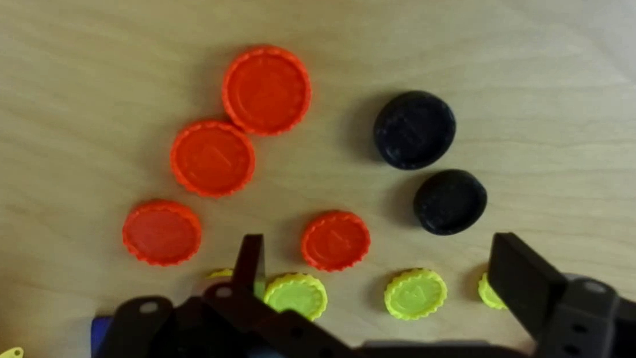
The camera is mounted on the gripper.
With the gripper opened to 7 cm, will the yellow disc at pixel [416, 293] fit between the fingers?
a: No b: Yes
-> b
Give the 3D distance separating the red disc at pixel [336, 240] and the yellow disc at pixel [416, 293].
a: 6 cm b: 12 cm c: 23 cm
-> a
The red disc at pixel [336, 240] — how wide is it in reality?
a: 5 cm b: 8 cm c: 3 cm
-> c
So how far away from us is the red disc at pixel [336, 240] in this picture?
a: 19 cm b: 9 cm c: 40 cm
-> a
